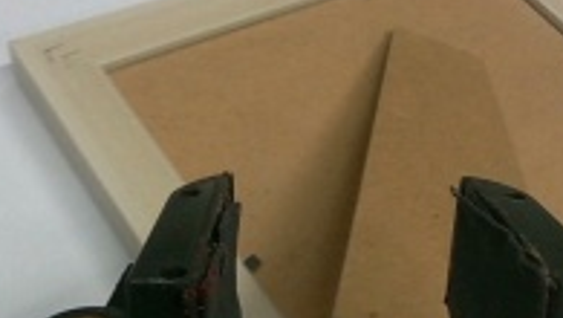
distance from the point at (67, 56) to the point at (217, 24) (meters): 0.059
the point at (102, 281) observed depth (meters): 0.195
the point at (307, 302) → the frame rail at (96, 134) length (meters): 0.087
